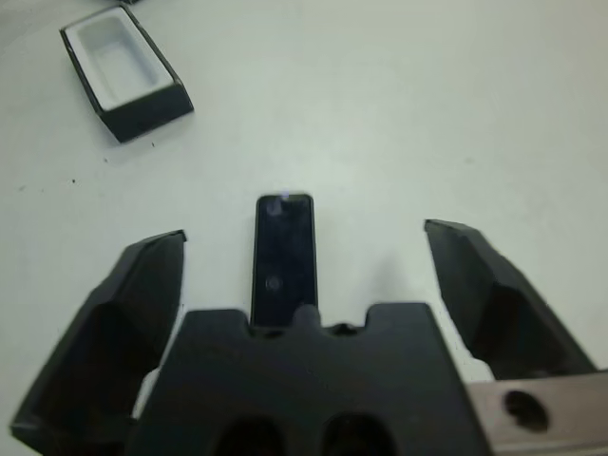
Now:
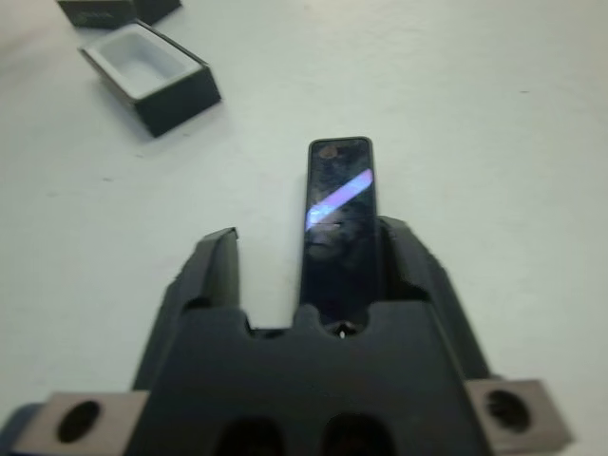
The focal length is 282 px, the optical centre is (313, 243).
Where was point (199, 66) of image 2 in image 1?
[171, 82]
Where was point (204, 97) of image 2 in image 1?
[175, 109]
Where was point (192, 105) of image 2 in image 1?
[162, 115]
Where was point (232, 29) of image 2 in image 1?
[216, 25]
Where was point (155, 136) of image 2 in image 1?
[122, 142]
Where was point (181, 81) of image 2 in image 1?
[151, 95]
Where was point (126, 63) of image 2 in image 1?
[106, 45]
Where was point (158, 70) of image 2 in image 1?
[136, 60]
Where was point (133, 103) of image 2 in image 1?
[101, 112]
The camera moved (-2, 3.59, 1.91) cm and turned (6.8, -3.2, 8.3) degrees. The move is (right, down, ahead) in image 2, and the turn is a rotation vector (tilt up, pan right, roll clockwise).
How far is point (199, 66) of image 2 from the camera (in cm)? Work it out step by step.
Same point in image 1: (171, 82)
Lens distortion: small
Without the rotation = (171, 82) rotated by (-6.8, 3.2, -8.3) degrees = (179, 146)
Parallax in y = 146 − 66 = 80 px
Pixels from centre = 146 − 243 = -97 px
Depth = (focal length × move down − pixels from centre × move ahead) / parallax = (282 × 3.59 − (-97) × 1.91) / 80 = (1012.38 − (-185.27)) / 80 = 1197.65 / 80 = 15.0 cm
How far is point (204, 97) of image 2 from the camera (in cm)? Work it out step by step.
Same point in image 1: (175, 109)
Lens distortion: small
Without the rotation = (175, 109) rotated by (-6.8, 3.2, -8.3) degrees = (185, 169)
Parallax in y = 169 − 97 = 72 px
Pixels from centre = 169 − 243 = -74 px
Depth = (focal length × move down − pixels from centre × move ahead) / parallax = (282 × 3.59 − (-74) × 1.91) / 72 = (1012.38 − (-141.34)) / 72 = 1153.72 / 72 = 16.0 cm
